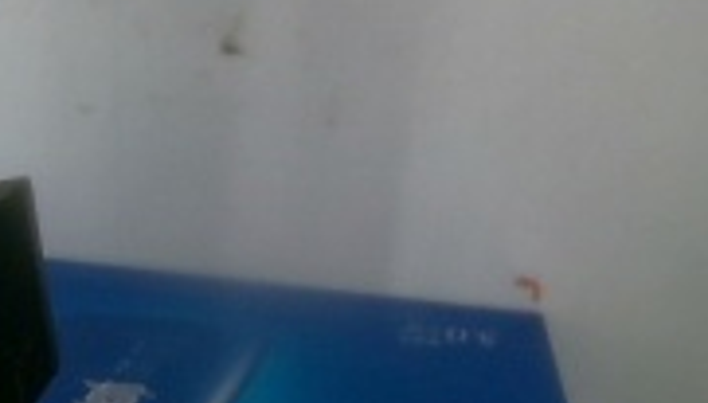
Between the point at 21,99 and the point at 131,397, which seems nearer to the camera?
the point at 131,397

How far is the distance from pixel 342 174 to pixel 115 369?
0.105m

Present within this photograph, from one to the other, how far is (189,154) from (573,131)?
136mm

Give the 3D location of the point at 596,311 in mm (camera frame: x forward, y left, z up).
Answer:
(311, -89, -40)

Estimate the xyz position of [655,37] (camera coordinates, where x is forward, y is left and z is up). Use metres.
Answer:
(0.282, -0.102, 0.055)

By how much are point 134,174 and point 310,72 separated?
7.5 cm

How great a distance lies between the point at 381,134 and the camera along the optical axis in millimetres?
298

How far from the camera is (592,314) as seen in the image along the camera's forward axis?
31.1cm

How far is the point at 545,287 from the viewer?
310 mm

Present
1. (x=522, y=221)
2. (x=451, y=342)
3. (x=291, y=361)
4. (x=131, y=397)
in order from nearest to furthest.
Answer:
(x=131, y=397) → (x=291, y=361) → (x=451, y=342) → (x=522, y=221)

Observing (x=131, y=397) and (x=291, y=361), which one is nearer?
(x=131, y=397)

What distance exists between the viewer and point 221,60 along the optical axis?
296mm

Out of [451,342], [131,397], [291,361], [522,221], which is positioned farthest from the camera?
[522,221]

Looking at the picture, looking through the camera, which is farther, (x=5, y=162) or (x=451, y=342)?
(x=5, y=162)

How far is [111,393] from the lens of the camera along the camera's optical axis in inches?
9.06

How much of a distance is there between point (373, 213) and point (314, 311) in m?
0.041

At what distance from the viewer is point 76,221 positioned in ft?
1.040

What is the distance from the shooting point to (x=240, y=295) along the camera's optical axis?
302 mm

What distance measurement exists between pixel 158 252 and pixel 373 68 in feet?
0.345

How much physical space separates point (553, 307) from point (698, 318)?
0.175 ft

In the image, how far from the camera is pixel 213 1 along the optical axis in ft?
0.952

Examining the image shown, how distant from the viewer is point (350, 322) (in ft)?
0.941

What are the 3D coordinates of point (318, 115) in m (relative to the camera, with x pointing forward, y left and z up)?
(0.298, 0.012, 0.030)
